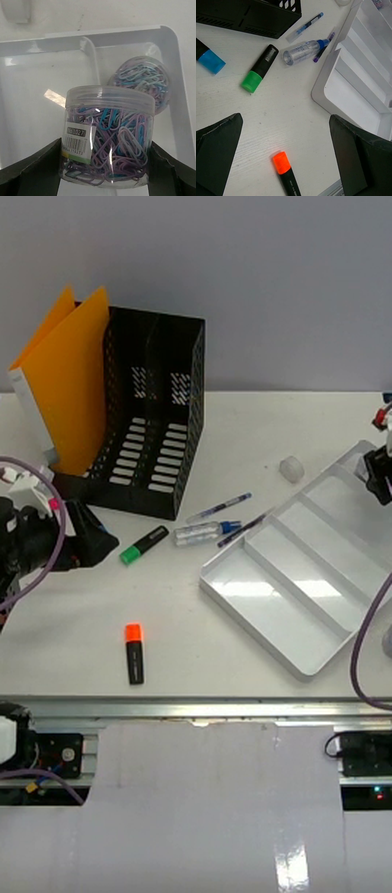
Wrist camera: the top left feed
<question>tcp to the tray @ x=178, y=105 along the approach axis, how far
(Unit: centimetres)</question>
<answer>8.0 cm</answer>
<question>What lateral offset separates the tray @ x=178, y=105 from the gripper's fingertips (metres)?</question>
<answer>right 0.080 m</answer>
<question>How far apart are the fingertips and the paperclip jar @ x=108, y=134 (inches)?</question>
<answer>1.5 in</answer>
